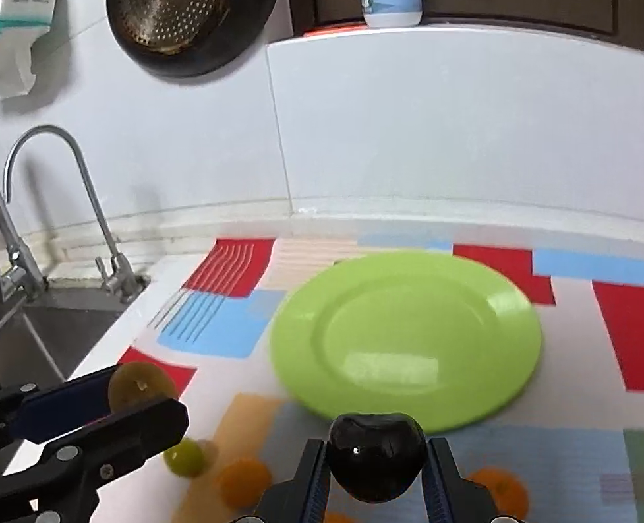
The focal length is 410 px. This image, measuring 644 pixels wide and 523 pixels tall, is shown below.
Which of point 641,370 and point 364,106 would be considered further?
point 364,106

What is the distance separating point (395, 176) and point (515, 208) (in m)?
0.135

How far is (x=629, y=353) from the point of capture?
0.268 meters

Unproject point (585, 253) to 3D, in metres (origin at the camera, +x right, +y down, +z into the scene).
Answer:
(0.283, -0.020, 0.376)

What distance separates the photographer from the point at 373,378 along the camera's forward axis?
29.3 centimetres

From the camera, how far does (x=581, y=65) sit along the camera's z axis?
301 mm

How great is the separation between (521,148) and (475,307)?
174 millimetres

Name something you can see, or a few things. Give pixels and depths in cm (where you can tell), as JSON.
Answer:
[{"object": "dark purple fruit", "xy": [374, 456], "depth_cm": 9.7}, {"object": "sink", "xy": [1, 342]}, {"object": "plate", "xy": [404, 335], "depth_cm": 32.9}]

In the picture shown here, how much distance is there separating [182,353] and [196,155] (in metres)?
0.256

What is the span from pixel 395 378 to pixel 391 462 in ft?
0.658

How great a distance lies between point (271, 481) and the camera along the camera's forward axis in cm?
21.7

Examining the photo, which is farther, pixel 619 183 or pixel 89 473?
pixel 619 183

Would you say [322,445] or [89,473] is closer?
[89,473]

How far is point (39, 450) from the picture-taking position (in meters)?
0.272

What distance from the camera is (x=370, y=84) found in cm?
38.5

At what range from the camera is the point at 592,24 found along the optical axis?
1.050 feet

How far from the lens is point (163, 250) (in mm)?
565

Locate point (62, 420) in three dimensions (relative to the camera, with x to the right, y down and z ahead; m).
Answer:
(-0.101, 0.053, 0.123)
